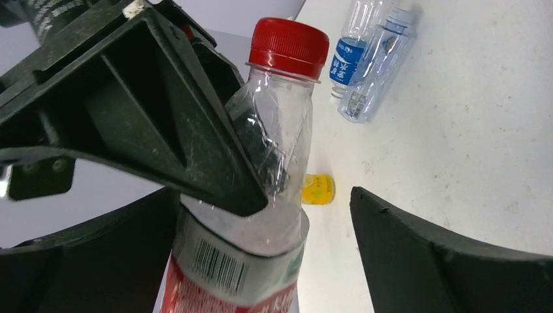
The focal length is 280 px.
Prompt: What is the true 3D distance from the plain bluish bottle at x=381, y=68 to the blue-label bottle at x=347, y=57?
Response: 6.5 centimeters or so.

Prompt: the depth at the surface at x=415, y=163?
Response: I'd say 40.7 centimeters.

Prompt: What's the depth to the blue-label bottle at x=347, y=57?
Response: I'd say 48.4 centimeters.

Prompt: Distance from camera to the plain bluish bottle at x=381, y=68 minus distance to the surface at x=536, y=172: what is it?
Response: Around 17.8 centimeters deeper.

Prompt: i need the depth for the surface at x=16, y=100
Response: 10.2 centimeters from the camera.

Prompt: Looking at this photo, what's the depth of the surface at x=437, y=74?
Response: Its depth is about 37.8 centimeters.

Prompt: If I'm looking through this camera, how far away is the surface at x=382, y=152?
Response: 47.0 centimeters from the camera.

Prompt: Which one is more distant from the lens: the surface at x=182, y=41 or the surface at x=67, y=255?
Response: The surface at x=182, y=41 is further away.

